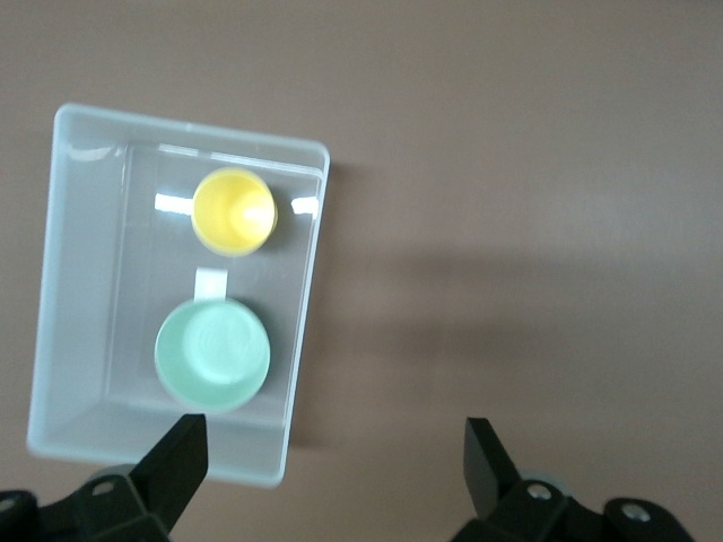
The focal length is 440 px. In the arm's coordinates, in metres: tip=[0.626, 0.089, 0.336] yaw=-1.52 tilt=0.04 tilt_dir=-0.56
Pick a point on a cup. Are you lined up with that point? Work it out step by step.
Cup: at (234, 208)
Going straight down, the gripper lands at: (350, 313)
Offset right in the picture ≈ -0.120 m
Offset up in the picture ≈ 0.119 m
Picture right, in the arm's axes = (cos(yaw), sin(yaw)) = (cos(-1.52), sin(-1.52)) = (0.051, -0.999)
Picture up, in the arm's axes = (-sin(yaw), cos(yaw)) = (0.999, 0.051)
Move = offset right * picture right + offset up * picture up = -0.120 * (0.051, -0.999) + 0.119 * (0.999, 0.051) = (0.113, 0.126) m
Target = tip + move = (0.626, 0.089) + (0.113, 0.126) = (0.739, 0.215) m
Length of the move = sqrt(0.113^2 + 0.126^2) = 0.169 m
Lined up (within 0.02 m)? 0.169 >= 0.02, so no
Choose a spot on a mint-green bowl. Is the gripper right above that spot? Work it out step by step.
Mint-green bowl: at (211, 343)
Going straight down, the gripper lands at: (350, 313)
Offset right in the picture ≈ -0.159 m
Offset up in the picture ≈ -0.032 m
Picture right, in the arm's axes = (cos(yaw), sin(yaw)) = (cos(-1.52), sin(-1.52)) = (0.051, -0.999)
Picture up, in the arm's axes = (-sin(yaw), cos(yaw)) = (0.999, 0.051)
Move = offset right * picture right + offset up * picture up = -0.159 * (0.051, -0.999) + (-0.032) * (0.999, 0.051) = (-0.040, 0.157) m
Target = tip + move = (0.626, 0.089) + (-0.040, 0.157) = (0.586, 0.246) m
Length of the move = sqrt((-0.040)^2 + 0.157^2) = 0.162 m
Lined up (within 0.02 m)? 0.162 >= 0.02, so no
